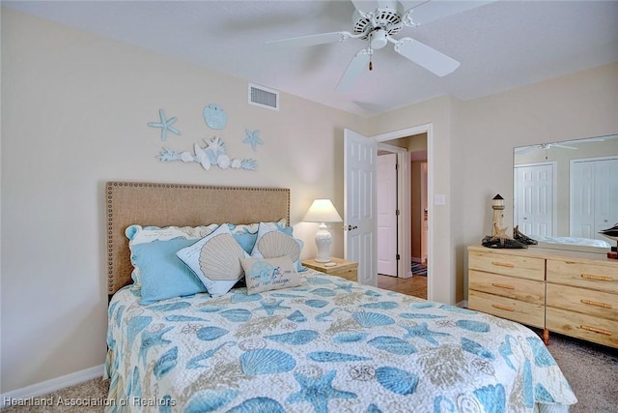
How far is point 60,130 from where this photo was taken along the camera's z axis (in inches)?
78.2

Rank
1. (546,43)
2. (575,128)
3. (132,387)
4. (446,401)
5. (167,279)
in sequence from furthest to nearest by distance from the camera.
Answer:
(575,128) > (546,43) > (167,279) > (132,387) > (446,401)

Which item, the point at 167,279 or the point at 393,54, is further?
the point at 393,54

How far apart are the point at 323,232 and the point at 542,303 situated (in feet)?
6.64

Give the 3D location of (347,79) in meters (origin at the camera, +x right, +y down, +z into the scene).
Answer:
(0.28, -0.93, 2.20)

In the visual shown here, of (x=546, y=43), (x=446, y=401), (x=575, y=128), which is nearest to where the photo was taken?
(x=446, y=401)

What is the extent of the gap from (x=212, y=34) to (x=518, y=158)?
3152 mm

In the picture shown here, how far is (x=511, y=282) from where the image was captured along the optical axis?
2.77m

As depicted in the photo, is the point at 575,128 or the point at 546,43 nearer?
the point at 546,43

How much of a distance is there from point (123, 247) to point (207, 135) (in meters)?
1.13

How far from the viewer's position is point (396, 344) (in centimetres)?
119

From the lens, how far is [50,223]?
1947 mm

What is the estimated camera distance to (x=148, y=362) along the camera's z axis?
120 centimetres

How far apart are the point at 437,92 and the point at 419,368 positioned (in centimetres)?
299

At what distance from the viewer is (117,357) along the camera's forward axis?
1.69 metres

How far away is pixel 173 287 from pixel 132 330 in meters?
0.40

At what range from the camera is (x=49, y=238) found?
194 cm

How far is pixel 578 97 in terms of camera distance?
2736mm

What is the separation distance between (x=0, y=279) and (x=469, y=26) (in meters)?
3.40

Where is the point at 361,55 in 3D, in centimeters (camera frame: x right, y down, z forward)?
(34, -96, 190)

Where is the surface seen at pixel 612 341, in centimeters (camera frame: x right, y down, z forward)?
(229, 102, 224)

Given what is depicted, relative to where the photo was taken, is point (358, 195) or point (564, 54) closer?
point (564, 54)

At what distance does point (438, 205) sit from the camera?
336cm
